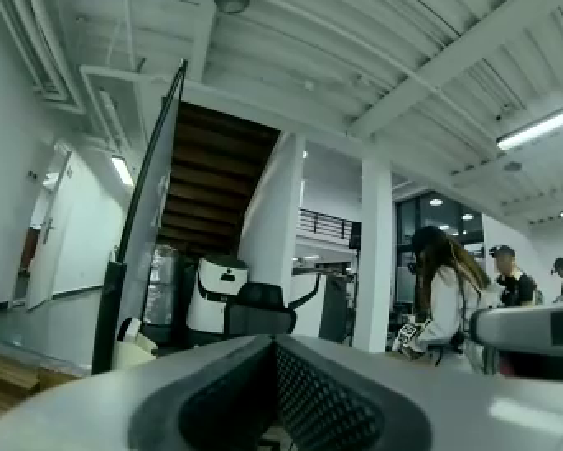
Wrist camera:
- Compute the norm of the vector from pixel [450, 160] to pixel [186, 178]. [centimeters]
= 326
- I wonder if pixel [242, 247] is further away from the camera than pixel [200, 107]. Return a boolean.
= True
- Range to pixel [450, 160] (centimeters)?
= 281
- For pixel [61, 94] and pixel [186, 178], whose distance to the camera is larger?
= pixel [186, 178]
